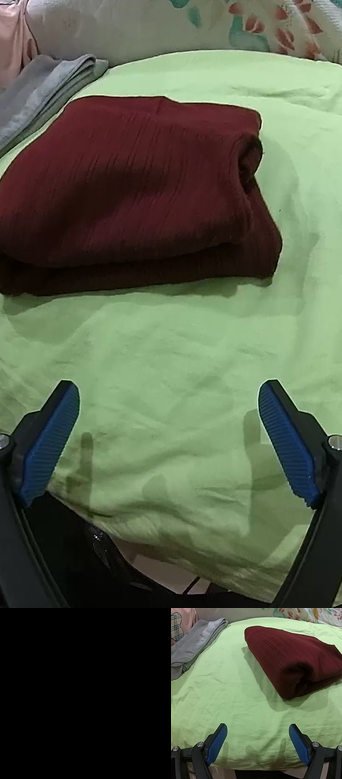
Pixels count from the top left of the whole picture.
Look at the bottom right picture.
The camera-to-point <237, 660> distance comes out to 0.272 metres.
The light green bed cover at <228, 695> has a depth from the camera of 0.193 metres.
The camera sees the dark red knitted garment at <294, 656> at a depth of 0.131 metres.
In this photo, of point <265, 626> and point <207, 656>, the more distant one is point <265, 626>.
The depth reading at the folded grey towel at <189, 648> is 0.316 metres.
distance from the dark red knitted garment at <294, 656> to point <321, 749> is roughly 0.127 metres
